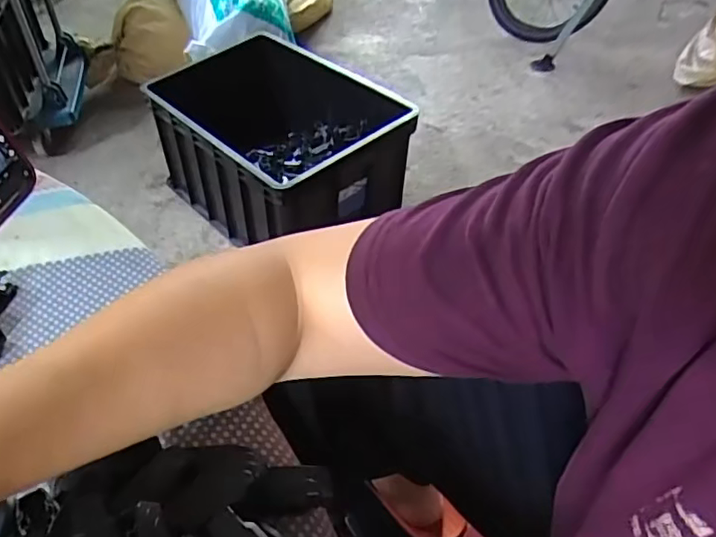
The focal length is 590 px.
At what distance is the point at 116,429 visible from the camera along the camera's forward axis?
231 millimetres

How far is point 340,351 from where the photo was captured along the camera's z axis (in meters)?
0.31

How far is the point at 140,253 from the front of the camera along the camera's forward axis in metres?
0.39

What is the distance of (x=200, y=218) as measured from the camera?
165.1cm

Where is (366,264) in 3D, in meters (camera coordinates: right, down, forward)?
(0.002, -0.002, 0.285)

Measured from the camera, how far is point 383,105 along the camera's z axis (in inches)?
56.94

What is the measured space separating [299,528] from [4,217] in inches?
12.71

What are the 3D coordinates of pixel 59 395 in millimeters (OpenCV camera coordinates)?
(-112, 47, 201)

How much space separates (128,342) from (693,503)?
0.735 ft

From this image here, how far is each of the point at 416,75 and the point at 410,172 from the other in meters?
0.58

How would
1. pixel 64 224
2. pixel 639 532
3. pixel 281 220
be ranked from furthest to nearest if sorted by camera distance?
pixel 281 220 > pixel 64 224 > pixel 639 532

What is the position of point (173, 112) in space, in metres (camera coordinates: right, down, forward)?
(-0.469, -0.389, 1.442)

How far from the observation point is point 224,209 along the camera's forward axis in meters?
1.54

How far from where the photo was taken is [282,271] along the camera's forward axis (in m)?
0.30

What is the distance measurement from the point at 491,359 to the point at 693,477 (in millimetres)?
82

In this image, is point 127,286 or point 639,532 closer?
point 639,532

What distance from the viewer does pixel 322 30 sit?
8.184 ft

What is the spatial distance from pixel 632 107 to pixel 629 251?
2.13 m

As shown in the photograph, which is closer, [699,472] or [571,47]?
[699,472]

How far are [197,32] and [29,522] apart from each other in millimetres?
2125

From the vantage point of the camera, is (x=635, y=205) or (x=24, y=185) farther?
(x=24, y=185)

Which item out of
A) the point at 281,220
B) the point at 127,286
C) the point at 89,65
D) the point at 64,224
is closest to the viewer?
the point at 127,286

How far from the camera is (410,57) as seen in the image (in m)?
2.30
